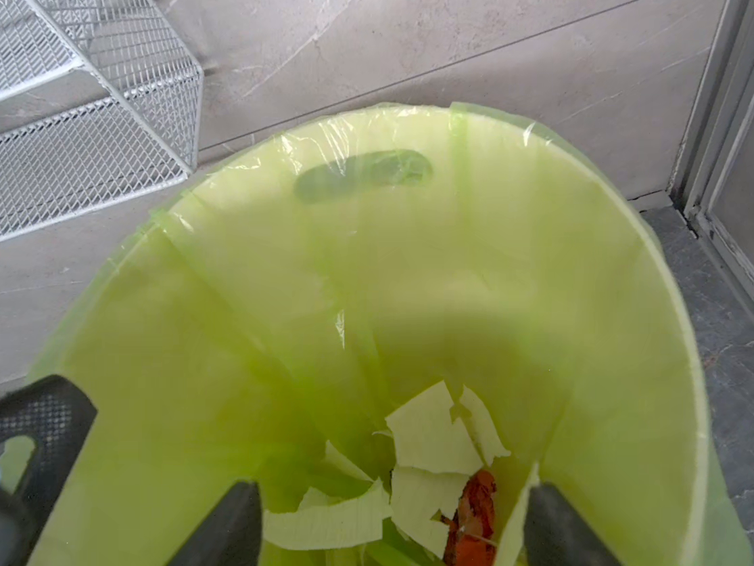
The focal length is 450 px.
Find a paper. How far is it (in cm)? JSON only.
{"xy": [433, 440], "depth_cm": 35.1}
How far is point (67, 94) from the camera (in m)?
0.35
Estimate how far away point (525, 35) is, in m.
0.37
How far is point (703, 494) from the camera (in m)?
0.12
